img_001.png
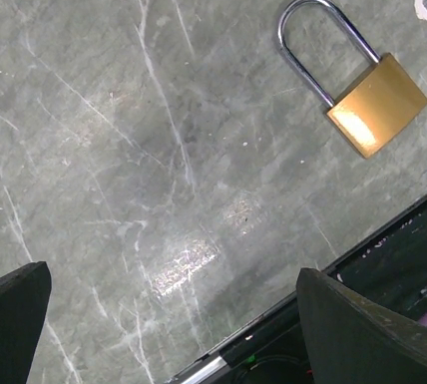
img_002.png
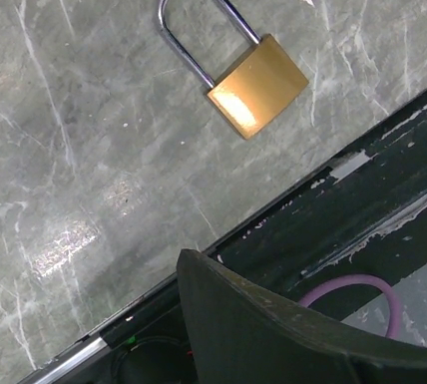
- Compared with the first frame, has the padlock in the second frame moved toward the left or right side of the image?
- Left
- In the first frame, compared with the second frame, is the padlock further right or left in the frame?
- Right
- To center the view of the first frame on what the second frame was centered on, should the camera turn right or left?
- Right
